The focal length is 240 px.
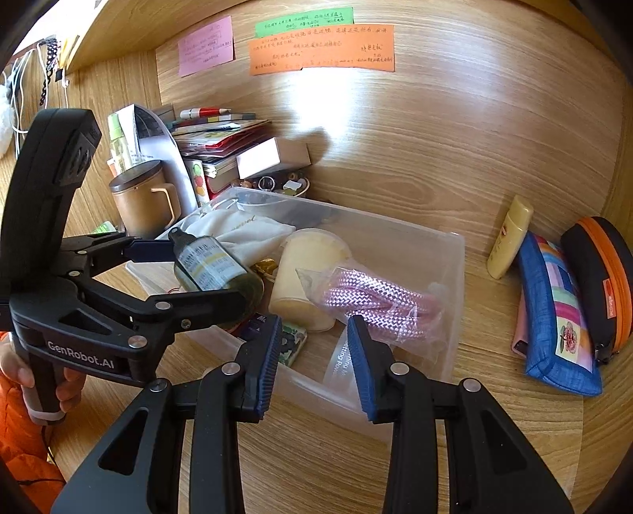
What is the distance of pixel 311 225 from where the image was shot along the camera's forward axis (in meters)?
0.256

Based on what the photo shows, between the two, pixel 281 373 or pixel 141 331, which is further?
pixel 281 373

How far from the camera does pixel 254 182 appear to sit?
0.307 metres

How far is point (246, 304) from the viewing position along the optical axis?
0.435ft

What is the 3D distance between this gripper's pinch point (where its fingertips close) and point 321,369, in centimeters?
7.4

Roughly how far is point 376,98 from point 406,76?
0.049m

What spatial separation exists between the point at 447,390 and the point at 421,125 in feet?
0.913

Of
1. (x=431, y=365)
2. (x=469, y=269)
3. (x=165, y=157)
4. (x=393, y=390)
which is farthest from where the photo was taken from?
(x=165, y=157)

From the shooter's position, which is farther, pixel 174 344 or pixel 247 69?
pixel 247 69

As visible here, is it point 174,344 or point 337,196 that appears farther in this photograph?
point 337,196

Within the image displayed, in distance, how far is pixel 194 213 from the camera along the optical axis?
0.777 feet

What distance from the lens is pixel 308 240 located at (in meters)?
0.199

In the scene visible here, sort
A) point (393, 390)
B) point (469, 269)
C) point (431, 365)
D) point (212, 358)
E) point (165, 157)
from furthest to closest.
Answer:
point (165, 157), point (469, 269), point (212, 358), point (431, 365), point (393, 390)

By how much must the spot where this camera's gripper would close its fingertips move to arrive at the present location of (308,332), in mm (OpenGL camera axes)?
(-4, -24, -80)

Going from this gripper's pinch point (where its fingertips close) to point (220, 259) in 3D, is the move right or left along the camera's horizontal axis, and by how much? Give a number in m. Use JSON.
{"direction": "left", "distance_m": 0.057}

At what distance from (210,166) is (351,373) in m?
0.291

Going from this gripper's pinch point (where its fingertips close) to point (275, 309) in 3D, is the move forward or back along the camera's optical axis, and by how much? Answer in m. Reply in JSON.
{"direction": "forward", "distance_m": 0.054}

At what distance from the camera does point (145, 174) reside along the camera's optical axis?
261 millimetres

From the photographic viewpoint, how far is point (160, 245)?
0.174 metres

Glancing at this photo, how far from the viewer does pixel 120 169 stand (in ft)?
0.953

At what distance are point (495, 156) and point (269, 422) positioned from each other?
35.0 cm

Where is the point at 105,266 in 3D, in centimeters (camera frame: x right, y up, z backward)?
(-14.6, -0.2, -12.8)

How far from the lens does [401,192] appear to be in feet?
0.980

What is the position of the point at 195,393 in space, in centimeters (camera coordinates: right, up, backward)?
(-3.9, -4.4, -6.7)

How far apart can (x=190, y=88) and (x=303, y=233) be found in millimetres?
400

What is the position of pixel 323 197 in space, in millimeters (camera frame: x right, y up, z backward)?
(18, 99, -358)

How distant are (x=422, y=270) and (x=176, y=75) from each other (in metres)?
0.540
